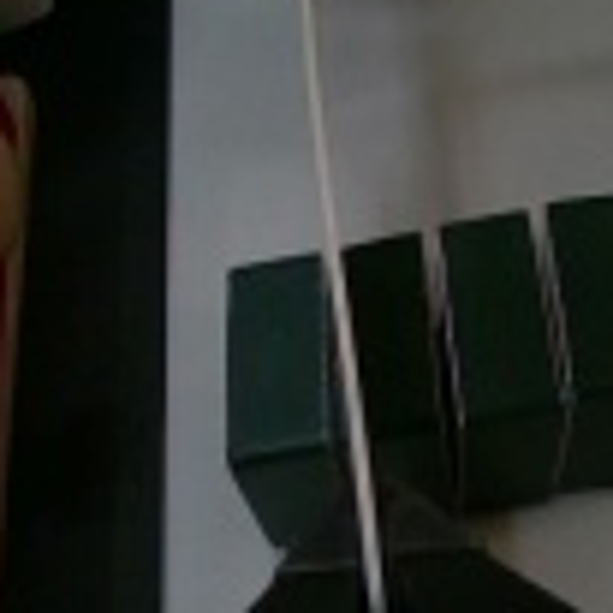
(1) Estimate how far from the lens the spot at (x=68, y=544) is. [millimeters]
Solution: Approx. 237 mm
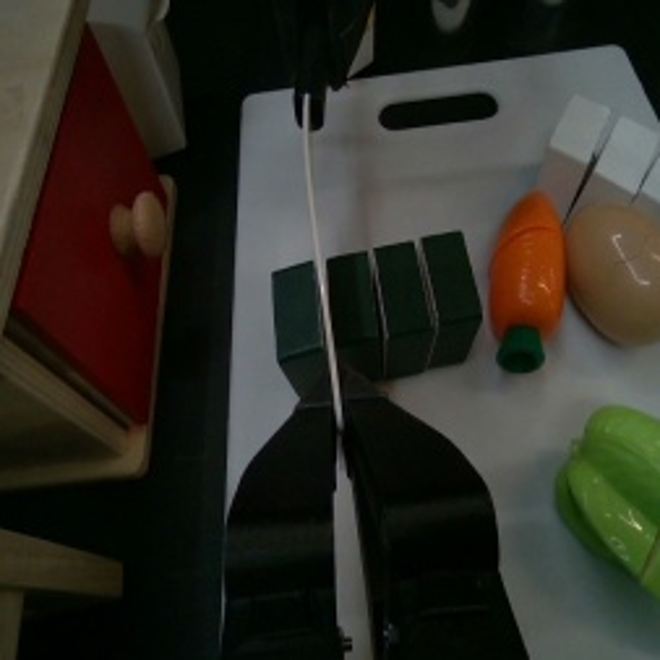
(2) Estimate how far from the lens the spot at (x=189, y=572) is. [millimeters]
Solution: Approx. 194 mm
